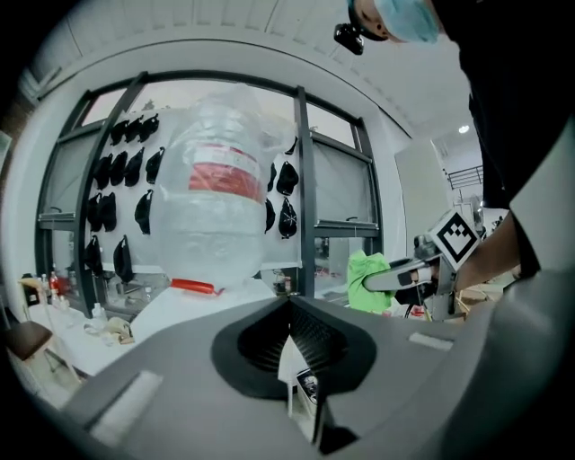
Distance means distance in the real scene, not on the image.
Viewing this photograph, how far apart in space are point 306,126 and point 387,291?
1.295m

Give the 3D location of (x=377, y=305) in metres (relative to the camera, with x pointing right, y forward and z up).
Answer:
(0.144, 0.173, -0.124)

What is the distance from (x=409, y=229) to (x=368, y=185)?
618 mm

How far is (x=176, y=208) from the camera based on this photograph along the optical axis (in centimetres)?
19.9

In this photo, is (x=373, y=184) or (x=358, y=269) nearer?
(x=358, y=269)

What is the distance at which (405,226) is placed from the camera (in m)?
1.000

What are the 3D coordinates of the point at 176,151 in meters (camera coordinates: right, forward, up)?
(-0.223, 0.205, 0.154)

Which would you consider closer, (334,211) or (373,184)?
(334,211)

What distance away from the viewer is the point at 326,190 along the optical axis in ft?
3.463

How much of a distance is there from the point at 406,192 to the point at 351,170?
0.573 m

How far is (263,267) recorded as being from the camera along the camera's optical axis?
0.876 meters

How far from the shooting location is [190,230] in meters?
0.204

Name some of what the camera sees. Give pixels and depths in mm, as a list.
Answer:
- green cloth [359, 266]: 204 mm

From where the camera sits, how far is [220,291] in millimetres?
247

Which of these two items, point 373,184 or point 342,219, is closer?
point 342,219

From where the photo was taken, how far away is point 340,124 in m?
1.332

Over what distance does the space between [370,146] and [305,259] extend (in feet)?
4.958

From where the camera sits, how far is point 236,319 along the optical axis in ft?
0.215
